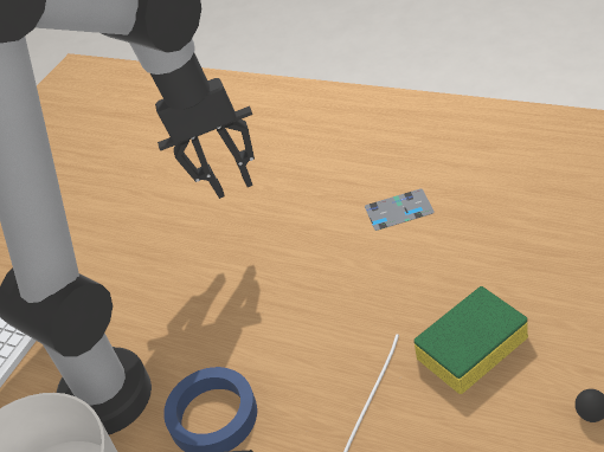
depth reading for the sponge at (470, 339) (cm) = 100.0
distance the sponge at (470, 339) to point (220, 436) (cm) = 30.0
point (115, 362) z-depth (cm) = 103.0
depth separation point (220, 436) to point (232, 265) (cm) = 21.8
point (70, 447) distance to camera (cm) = 103.6
